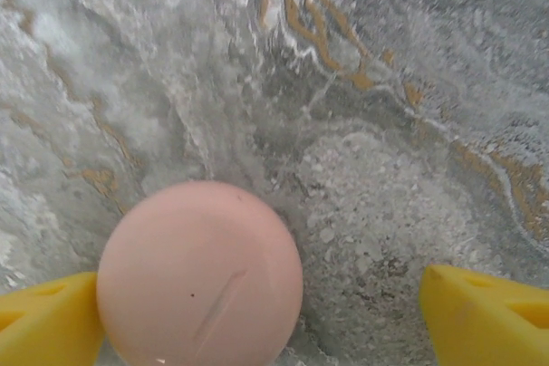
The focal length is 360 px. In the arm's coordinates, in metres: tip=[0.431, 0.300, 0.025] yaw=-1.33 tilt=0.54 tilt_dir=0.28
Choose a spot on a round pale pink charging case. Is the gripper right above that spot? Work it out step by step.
Round pale pink charging case: pixel (199, 289)
Where the gripper would land: (264, 285)
Offset right in the image ~ -0.013 m
Offset up in the image ~ 0.004 m
Image right, in the arm's axes = (cos(yaw), sin(yaw)) = (cos(-1.33), sin(-1.33)) = (0.238, -0.971)
Image up, in the arm's axes = (-sin(yaw), cos(yaw)) = (0.971, 0.238)
Move = offset right * image right + offset up * image up = -0.013 * (0.238, -0.971) + 0.004 * (0.971, 0.238) = (0.001, 0.014) m
New position = tip + move = (0.431, 0.300) + (0.001, 0.014) = (0.432, 0.314) m
Distance to move = sqrt(0.001**2 + 0.014**2) = 0.014 m
Lined up (within 0.02 m)? 0.014 < 0.02, so yes
